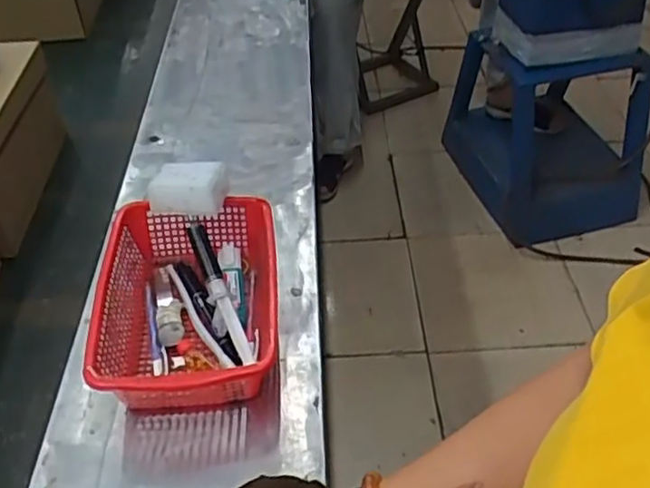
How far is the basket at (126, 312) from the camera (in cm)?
61.2
